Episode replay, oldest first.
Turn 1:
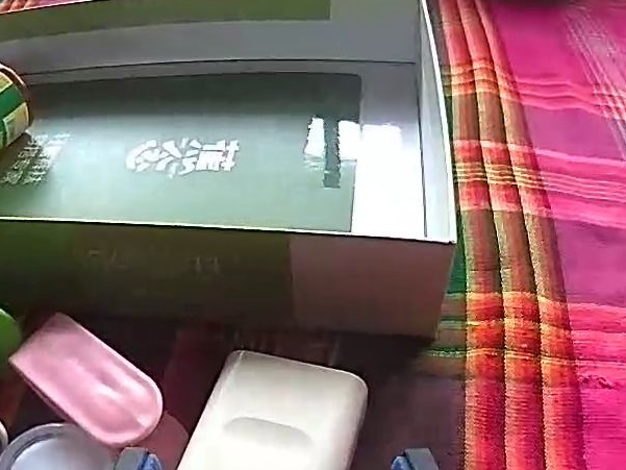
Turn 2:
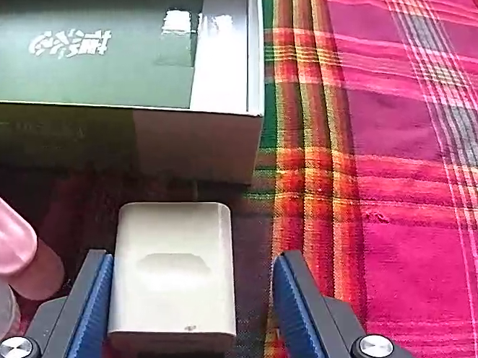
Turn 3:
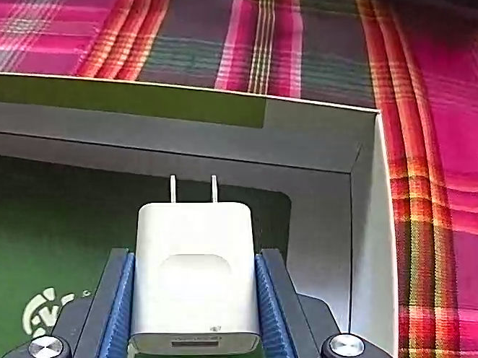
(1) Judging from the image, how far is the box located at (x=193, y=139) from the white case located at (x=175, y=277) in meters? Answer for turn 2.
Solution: 0.045m
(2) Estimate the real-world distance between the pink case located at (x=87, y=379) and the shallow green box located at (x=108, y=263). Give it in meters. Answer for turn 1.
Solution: 0.035m
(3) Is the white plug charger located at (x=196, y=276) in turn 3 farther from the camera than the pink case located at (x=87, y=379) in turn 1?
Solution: no
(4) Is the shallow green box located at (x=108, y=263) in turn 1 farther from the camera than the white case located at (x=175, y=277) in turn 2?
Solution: yes
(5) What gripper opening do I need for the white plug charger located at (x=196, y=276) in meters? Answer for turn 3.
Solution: 0.031m
